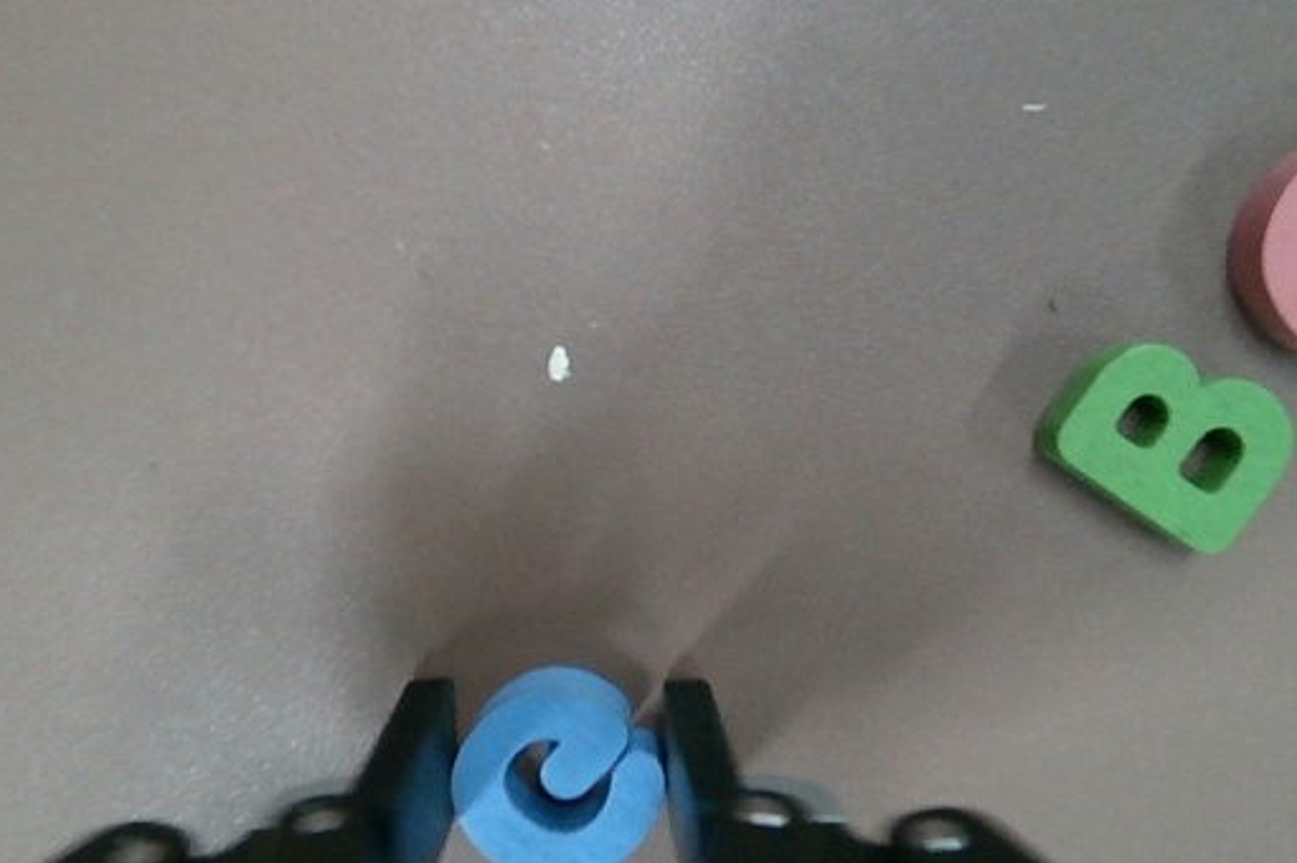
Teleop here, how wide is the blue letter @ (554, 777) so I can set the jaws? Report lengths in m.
around 0.031 metres
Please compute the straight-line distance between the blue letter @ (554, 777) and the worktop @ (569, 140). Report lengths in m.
around 0.097 metres
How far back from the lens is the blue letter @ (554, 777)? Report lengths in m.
around 0.150 metres
